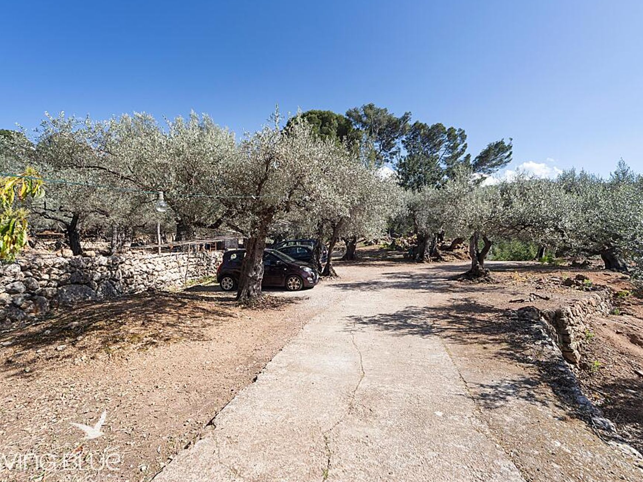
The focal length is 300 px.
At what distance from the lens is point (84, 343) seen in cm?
555

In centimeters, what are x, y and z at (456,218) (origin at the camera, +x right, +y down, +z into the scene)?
(683, -114, 1533)

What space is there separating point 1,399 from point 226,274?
8133 mm

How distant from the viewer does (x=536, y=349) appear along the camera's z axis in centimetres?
596

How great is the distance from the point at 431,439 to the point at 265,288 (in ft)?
33.7

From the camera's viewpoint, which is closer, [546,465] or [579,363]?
[546,465]

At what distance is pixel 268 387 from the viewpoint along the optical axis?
4.33 metres

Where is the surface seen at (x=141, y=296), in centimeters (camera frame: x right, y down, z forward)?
(-568, 175, 945)

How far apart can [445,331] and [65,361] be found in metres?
7.54

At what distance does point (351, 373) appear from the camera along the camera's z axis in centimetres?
487

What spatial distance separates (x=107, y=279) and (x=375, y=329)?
890 centimetres

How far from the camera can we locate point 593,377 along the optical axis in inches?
239

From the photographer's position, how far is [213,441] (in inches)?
123

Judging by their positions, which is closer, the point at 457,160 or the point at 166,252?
the point at 166,252

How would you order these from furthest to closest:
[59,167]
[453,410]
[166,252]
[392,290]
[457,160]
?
[457,160] → [166,252] → [392,290] → [59,167] → [453,410]

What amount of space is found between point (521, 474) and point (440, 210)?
62.6ft

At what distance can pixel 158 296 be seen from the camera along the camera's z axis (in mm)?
9314

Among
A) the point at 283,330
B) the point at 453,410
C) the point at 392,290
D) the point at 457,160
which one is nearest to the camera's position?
the point at 453,410

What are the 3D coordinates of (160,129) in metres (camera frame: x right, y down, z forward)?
(-4.97, -3.44, 9.20)

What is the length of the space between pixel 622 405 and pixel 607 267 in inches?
668

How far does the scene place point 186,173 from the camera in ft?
26.7

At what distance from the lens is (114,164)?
27.2ft

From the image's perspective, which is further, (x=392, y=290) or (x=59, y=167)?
(x=392, y=290)
